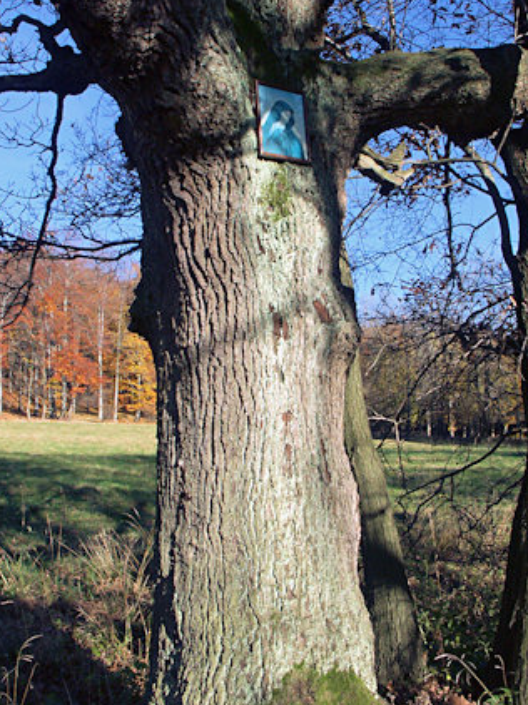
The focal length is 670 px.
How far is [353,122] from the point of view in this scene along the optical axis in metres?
2.87

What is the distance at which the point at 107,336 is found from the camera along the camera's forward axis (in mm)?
44897

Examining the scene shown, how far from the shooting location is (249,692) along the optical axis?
7.78 ft

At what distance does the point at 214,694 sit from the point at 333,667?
1.40ft

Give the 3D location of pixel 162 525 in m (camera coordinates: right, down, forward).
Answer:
(-0.38, 0.65, 2.63)

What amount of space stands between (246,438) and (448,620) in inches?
114

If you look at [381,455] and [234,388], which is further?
[381,455]

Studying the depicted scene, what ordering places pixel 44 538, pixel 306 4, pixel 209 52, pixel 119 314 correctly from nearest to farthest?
pixel 209 52, pixel 306 4, pixel 44 538, pixel 119 314

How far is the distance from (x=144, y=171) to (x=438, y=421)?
2.89m

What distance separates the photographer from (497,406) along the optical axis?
448cm

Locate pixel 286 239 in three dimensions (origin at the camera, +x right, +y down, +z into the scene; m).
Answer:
(0.09, -0.43, 2.56)

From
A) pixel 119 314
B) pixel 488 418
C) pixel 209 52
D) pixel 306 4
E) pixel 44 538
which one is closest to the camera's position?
pixel 209 52

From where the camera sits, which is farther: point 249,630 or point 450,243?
point 450,243

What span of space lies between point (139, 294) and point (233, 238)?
1.77 feet

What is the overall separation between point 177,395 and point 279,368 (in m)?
0.41

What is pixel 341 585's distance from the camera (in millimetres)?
2562

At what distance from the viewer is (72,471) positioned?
13957mm

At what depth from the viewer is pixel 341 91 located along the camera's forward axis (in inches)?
111

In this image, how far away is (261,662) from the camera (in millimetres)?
2382

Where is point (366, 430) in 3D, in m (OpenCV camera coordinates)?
(0.65, 0.49, 4.28)

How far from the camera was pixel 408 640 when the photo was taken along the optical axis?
3875 mm

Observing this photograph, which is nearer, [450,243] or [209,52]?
[209,52]

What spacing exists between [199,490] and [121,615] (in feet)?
8.63
